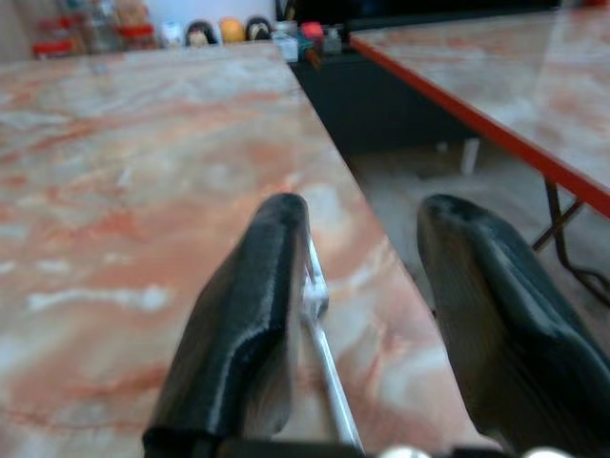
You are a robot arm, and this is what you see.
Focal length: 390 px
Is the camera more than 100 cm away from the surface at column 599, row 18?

no

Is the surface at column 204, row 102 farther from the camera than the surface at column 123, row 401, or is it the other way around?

the surface at column 204, row 102

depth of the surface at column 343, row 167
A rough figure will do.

about 30 cm

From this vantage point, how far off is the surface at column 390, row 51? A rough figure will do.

about 62 cm

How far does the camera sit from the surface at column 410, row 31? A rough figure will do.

about 75 cm

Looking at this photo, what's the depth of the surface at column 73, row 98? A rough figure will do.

about 51 cm

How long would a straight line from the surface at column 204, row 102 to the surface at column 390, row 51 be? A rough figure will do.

about 34 cm

